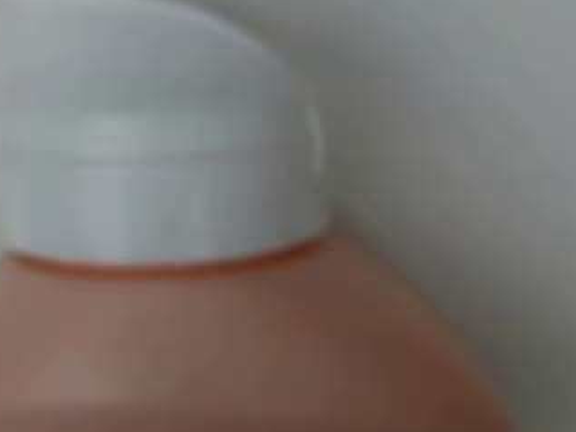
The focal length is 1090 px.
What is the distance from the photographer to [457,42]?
0.435ft

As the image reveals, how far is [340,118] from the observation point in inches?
5.23

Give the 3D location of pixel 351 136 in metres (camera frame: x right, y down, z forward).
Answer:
(0.007, -0.009, 0.133)

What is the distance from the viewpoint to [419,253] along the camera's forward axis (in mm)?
137

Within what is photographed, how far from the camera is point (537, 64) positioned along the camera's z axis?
0.134 m

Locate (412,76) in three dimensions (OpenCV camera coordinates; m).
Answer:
(0.014, -0.016, 0.133)

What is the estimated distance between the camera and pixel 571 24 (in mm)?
133

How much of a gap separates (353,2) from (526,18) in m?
0.020

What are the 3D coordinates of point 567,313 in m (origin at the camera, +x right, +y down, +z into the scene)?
(0.034, 0.012, 0.141)

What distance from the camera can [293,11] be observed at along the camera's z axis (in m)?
0.130

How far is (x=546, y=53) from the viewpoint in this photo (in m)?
0.134

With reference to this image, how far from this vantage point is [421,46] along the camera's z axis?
0.132 m

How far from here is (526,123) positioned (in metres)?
0.135
